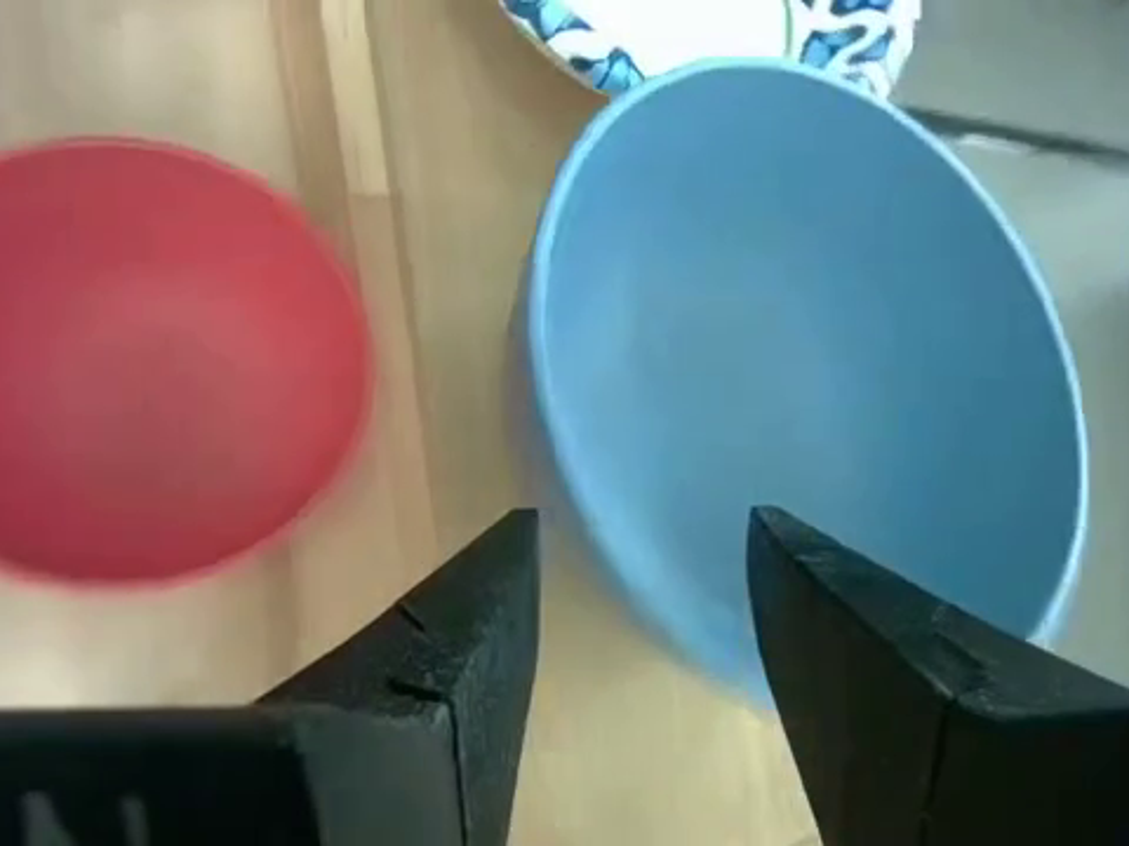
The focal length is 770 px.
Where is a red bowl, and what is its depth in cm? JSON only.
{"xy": [109, 365], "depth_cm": 29.1}
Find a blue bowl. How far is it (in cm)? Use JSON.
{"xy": [887, 316], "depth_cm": 20.6}
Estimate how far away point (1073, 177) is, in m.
2.19
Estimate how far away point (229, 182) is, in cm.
26.2
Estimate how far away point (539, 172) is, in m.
0.23
